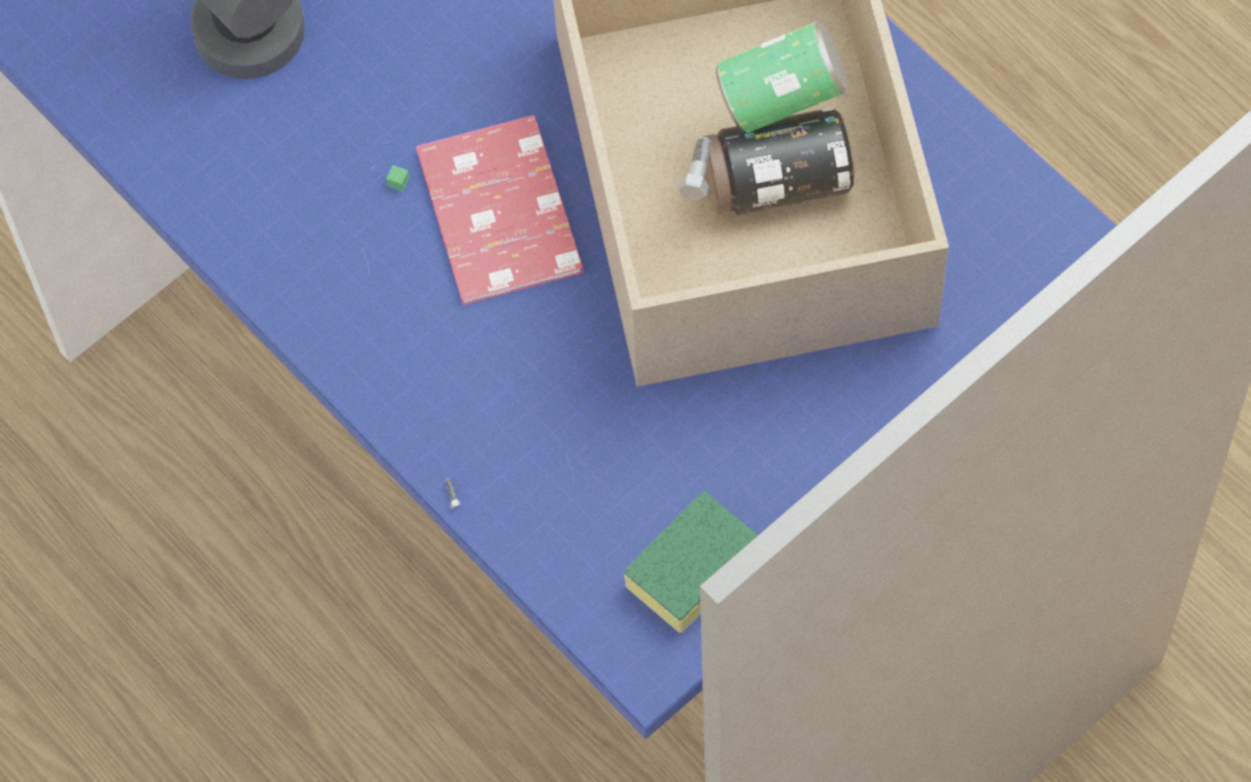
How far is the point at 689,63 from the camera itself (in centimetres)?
359.4

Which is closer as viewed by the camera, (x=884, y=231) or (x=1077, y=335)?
(x=1077, y=335)

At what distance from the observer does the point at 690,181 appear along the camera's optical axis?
134.28 inches

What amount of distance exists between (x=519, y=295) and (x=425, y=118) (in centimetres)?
22.1

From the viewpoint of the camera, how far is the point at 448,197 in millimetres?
3528

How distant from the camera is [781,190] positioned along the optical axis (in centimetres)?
346.3

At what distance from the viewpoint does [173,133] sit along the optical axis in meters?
3.581

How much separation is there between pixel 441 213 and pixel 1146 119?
1355 millimetres

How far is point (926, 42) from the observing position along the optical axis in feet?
15.155

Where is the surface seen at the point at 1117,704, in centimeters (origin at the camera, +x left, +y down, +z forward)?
(-58.5, 37.2, 423.7)

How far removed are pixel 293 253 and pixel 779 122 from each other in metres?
0.496

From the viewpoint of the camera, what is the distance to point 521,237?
350.8 cm

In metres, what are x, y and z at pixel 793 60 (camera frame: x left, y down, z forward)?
(-0.160, -0.316, 3.403)

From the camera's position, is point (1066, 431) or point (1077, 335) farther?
point (1066, 431)

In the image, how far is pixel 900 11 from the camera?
4.640 meters

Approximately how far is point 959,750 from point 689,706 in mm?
545

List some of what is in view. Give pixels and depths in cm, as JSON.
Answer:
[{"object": "jar", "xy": [780, 163], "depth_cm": 345.2}, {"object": "book", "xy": [498, 210], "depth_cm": 352.1}]

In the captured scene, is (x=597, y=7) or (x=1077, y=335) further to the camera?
(x=597, y=7)
